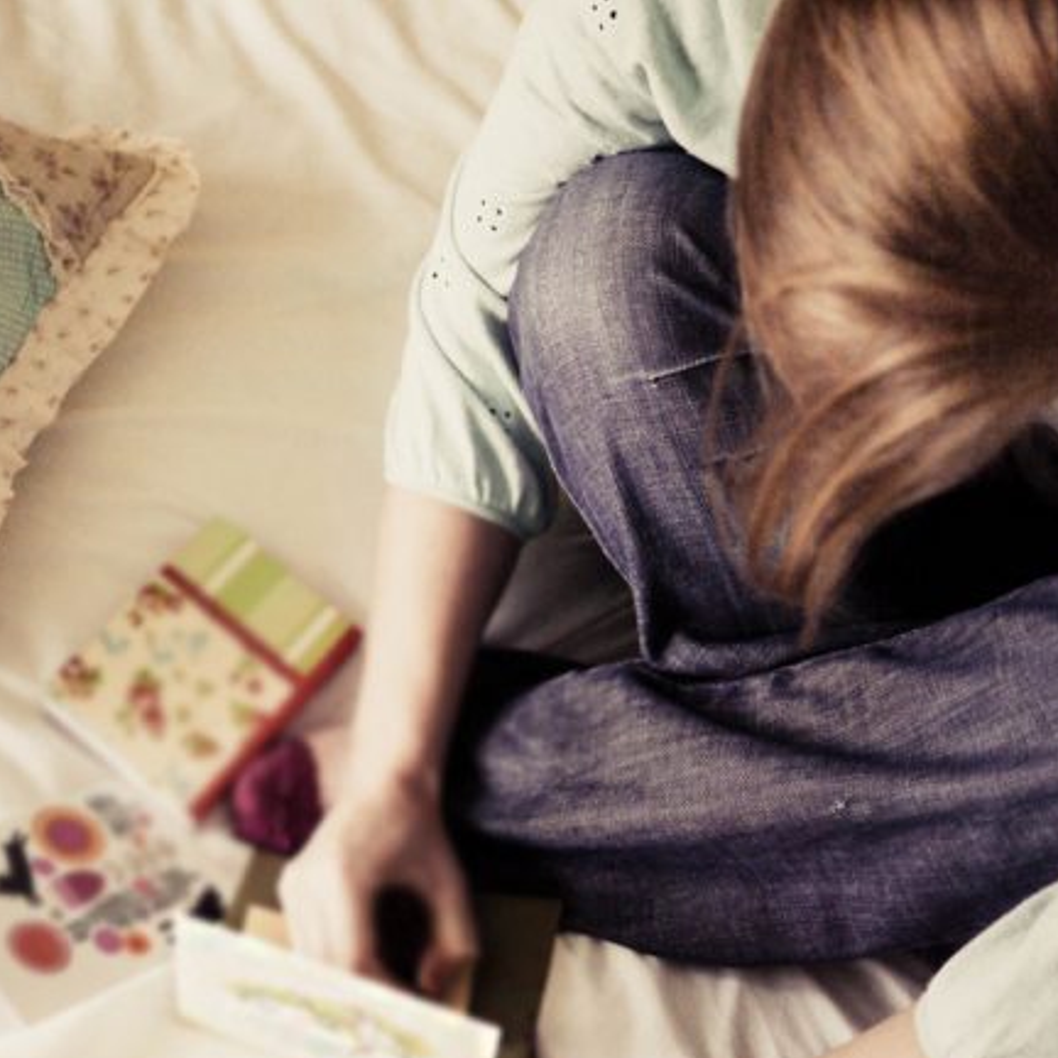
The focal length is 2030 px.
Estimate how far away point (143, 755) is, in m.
1.119
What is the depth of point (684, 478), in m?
1.028
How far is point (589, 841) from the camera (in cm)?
106.5
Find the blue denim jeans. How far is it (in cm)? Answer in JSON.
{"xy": [728, 674], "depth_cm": 106.9}
